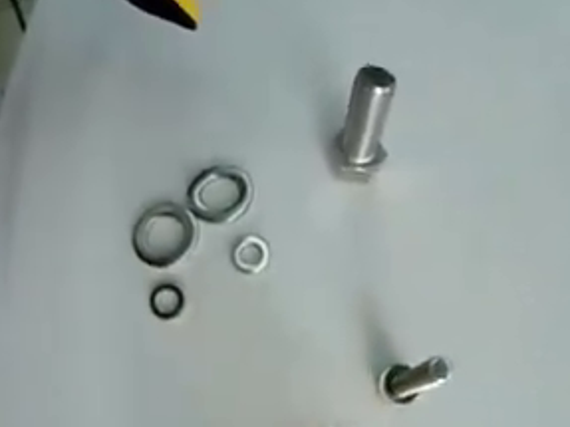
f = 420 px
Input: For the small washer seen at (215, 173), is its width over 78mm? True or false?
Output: false
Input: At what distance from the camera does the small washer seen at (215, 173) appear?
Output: approx. 222mm
